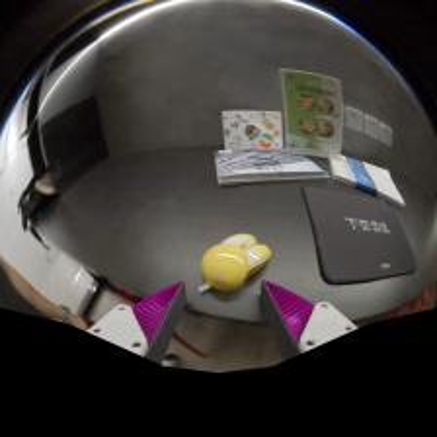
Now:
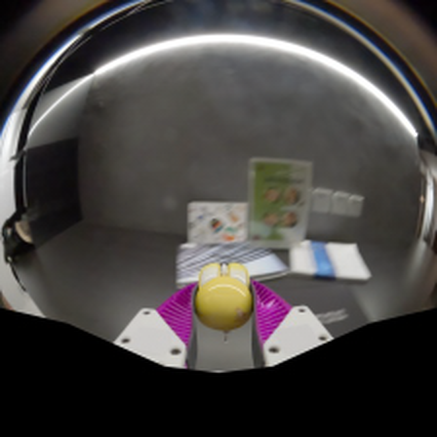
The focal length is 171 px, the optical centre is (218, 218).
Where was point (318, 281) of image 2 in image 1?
[360, 192]
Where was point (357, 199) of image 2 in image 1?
[388, 129]
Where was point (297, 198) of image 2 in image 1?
[331, 107]
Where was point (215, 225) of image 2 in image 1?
[251, 131]
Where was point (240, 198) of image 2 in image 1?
[273, 106]
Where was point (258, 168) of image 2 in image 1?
[288, 78]
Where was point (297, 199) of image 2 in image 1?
[331, 109]
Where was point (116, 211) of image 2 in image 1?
[144, 136]
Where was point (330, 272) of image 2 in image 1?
[370, 185]
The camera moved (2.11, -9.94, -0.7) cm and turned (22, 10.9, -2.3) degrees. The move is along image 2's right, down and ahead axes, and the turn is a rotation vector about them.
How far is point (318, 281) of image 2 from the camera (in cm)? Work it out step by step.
Match in image 1: (360, 192)
Lens distortion: too large to triangulate
Depth ≈ 41.4 cm
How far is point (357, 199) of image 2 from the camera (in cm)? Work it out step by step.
Match in image 1: (388, 129)
Lens distortion: too large to triangulate
Depth ≈ 57.6 cm
